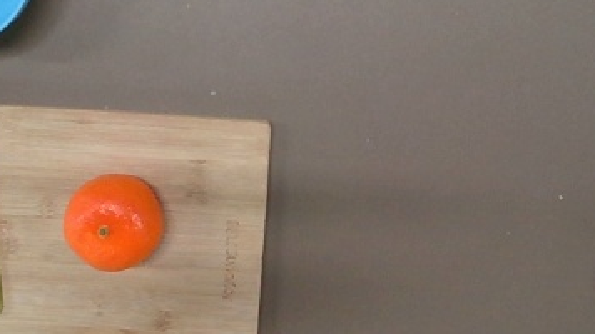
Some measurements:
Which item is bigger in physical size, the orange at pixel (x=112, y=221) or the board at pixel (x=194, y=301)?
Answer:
The board
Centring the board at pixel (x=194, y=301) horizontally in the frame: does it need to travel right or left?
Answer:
Right
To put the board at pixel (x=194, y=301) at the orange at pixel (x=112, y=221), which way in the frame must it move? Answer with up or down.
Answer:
Up
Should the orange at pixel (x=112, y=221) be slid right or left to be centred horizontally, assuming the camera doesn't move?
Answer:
Right
